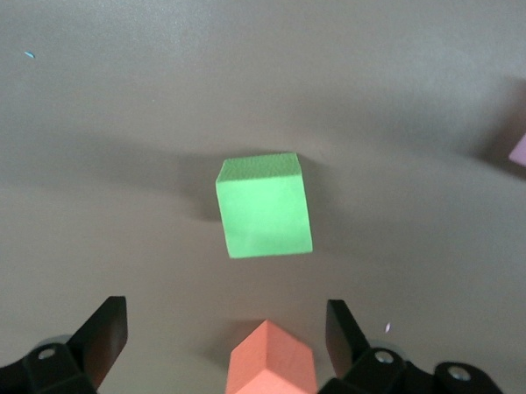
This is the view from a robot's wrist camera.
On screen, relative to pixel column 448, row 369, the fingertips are higher.
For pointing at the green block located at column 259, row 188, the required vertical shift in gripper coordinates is up.
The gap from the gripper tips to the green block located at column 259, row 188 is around 9.0 centimeters.
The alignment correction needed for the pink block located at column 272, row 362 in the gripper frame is 3.1 centimeters to the right and 10.6 centimeters down.
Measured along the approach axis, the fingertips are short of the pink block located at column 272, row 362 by 12.8 centimeters.
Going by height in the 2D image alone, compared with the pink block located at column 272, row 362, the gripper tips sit higher.
